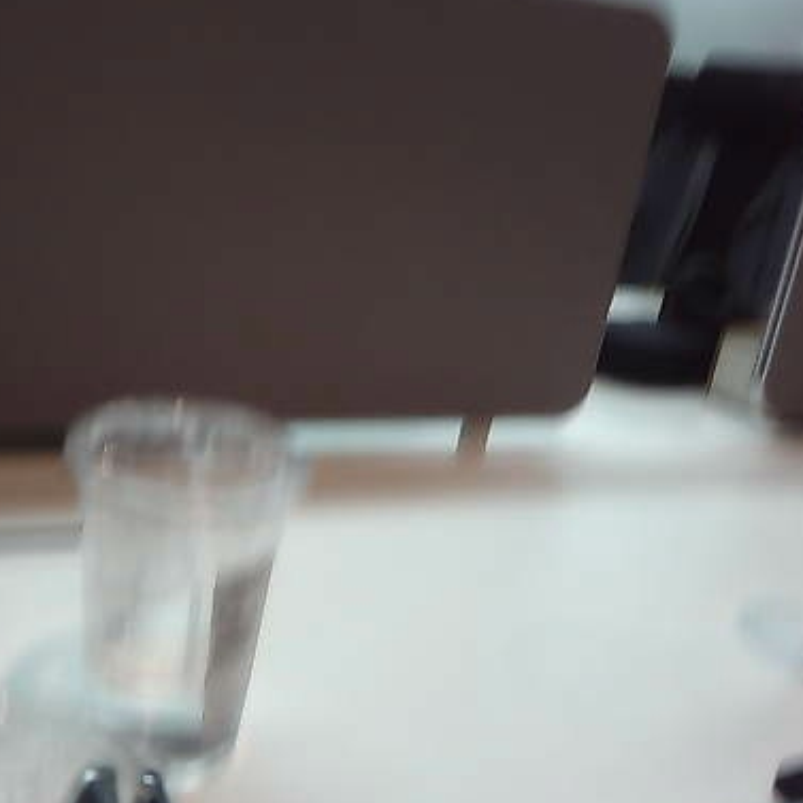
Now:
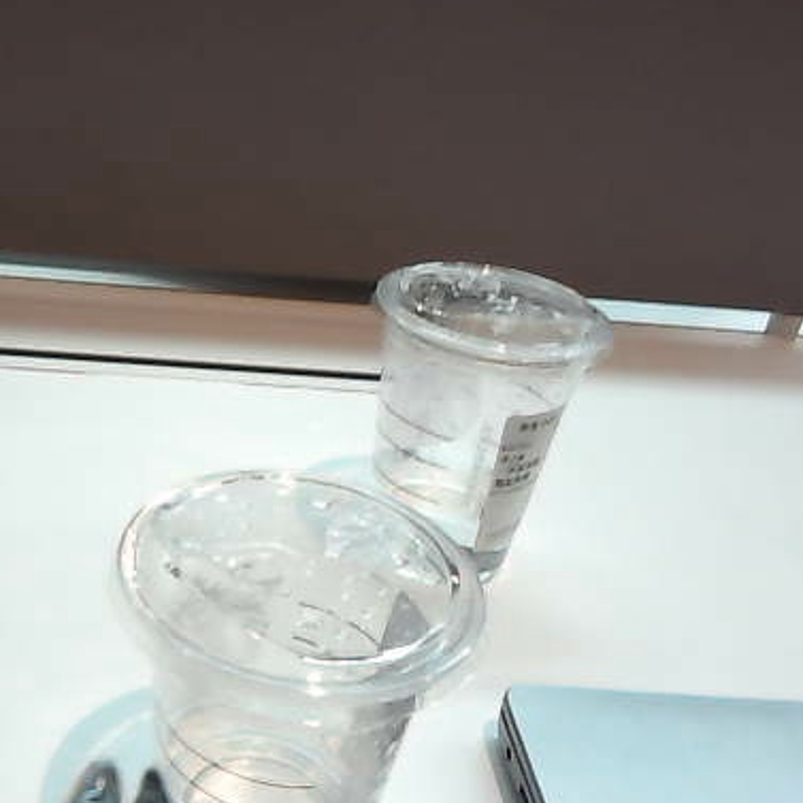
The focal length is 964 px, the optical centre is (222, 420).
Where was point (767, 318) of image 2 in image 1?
[459, 429]
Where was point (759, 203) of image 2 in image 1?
[432, 327]
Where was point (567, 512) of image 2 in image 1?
[301, 657]
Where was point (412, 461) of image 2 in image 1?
[125, 634]
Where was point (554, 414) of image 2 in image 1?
[265, 561]
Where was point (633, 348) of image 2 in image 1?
[335, 474]
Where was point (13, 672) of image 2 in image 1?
out of view
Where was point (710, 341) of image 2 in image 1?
[411, 460]
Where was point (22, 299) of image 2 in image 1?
out of view
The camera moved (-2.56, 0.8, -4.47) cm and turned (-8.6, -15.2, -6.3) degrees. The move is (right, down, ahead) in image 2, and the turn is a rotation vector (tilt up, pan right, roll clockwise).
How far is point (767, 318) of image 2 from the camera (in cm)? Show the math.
Match in image 1: (459, 429)
Lens distortion: small
Without the rotation = (459, 429) rotated by (8.6, 15.2, 6.3) degrees = (766, 320)
Parallax in y = 320 - 318 = 2 px, too small to triangulate
Depth ≈ 76.1 cm
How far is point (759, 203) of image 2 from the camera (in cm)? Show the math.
Match in image 1: (432, 327)
Lens distortion: small
Without the rotation = (432, 327) rotated by (8.6, 15.2, 6.3) degrees = (753, 202)
Parallax in x = 753 - 759 = -6 px, too small to triangulate
Depth ≈ 68.5 cm
